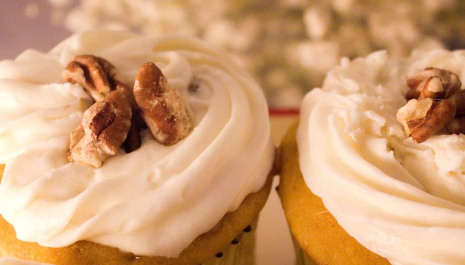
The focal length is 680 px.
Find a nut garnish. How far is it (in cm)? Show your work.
Position in the image: (99, 86)
Endpoints: (77, 55), (139, 146)
Size in the image = sqrt((139 - 77)**2 + (146 - 55)**2) = 110 px
Physical size ~ 2.5 cm
Depth = focal length * physical size / size in the image = 680 * 2.5 / 110 = 15.5 cm
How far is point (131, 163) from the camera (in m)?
0.144
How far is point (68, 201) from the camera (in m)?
0.137
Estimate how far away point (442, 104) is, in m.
0.148
